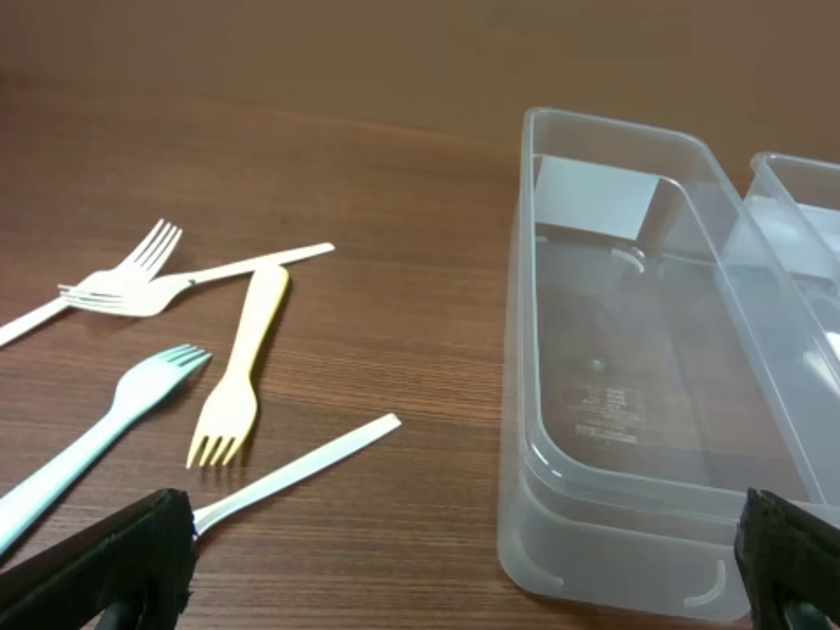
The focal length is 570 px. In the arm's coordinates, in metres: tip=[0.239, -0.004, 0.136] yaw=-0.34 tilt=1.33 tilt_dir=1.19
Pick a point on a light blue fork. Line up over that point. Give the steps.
Light blue fork: pixel (83, 457)
Spot straight below the gripper: below the image
Offset right in the image ≈ -0.151 m
Offset up in the image ≈ 0.101 m
Image right, in the arm's axes = (cos(yaw), sin(yaw)) = (cos(-0.34), sin(-0.34)) = (0.943, -0.333)
Image up, in the arm's axes = (-sin(yaw), cos(yaw)) = (0.333, 0.943)
Move = offset right * image right + offset up * image up = -0.151 * (0.943, -0.333) + 0.101 * (0.333, 0.943) = (-0.109, 0.146) m
New position = tip + move = (0.239, -0.004) + (-0.109, 0.146) = (0.130, 0.142) m
Distance to move = sqrt((-0.109)^2 + 0.146^2) = 0.182 m
Lined up before the move (within 0.02 m)? 0.182 >= 0.02, so no
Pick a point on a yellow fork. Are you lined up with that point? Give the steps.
Yellow fork: pixel (240, 366)
Spot straight below the gripper: below the image
Offset right in the image ≈ -0.099 m
Offset up in the image ≈ 0.164 m
Image right, in the arm's axes = (cos(yaw), sin(yaw)) = (cos(-0.34), sin(-0.34)) = (0.943, -0.333)
Image up, in the arm's axes = (-sin(yaw), cos(yaw)) = (0.333, 0.943)
Move = offset right * image right + offset up * image up = -0.099 * (0.943, -0.333) + 0.164 * (0.333, 0.943) = (-0.039, 0.188) m
New position = tip + move = (0.239, -0.004) + (-0.039, 0.188) = (0.200, 0.184) m
Distance to move = sqrt((-0.039)^2 + 0.188^2) = 0.192 m
Lined up (within 0.02 m)? 0.192 >= 0.02, so no
